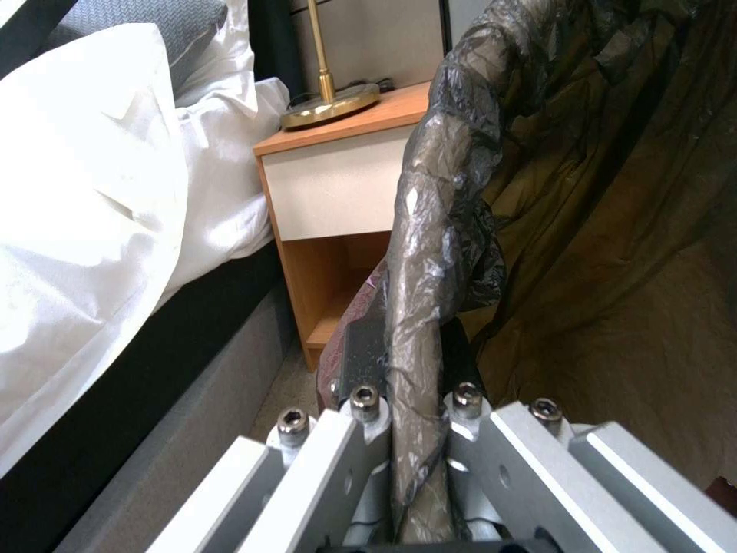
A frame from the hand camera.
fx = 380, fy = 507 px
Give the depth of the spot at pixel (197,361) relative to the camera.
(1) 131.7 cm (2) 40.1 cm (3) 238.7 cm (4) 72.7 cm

4

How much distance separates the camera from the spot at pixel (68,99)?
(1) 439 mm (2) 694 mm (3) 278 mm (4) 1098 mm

1

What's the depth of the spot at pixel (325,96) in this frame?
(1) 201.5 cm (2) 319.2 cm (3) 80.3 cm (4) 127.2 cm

3

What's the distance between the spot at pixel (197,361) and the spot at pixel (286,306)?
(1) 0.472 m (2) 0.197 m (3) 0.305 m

3

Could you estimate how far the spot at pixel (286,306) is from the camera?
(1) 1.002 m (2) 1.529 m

1

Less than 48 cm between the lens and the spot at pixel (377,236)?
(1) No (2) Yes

1

